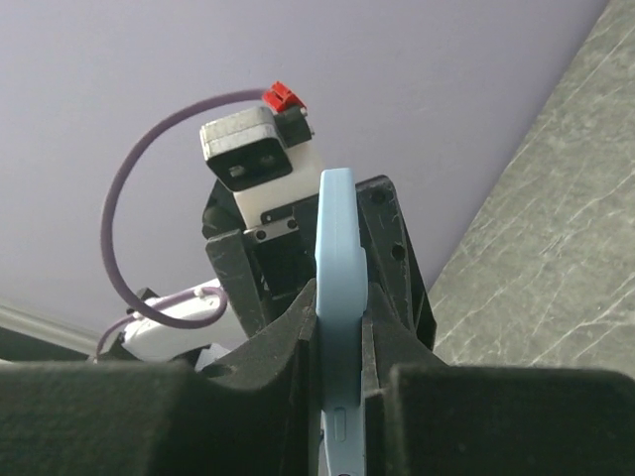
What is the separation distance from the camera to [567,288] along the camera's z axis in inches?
18.70

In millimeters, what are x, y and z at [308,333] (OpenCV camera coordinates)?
(-2, 21, 97)

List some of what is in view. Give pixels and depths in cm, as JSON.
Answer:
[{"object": "bendy-looking case", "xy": [339, 258], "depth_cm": 11.2}]

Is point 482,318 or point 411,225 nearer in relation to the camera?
point 482,318

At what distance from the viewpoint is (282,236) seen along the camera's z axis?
0.267 m

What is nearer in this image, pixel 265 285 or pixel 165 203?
pixel 265 285

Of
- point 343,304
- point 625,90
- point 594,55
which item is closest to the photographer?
point 343,304

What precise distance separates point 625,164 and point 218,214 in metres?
0.458

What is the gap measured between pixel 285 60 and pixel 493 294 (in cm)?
49.0

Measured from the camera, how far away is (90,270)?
81.5 cm

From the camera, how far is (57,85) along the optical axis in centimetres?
71.4

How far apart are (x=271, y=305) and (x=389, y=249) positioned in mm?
76

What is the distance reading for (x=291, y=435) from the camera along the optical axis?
76 millimetres

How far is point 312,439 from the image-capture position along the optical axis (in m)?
0.100

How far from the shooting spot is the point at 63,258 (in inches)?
31.73

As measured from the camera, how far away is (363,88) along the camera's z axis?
71.5 centimetres

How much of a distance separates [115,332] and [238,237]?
1.073 ft

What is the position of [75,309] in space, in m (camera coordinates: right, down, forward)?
(-0.442, 0.133, 0.840)
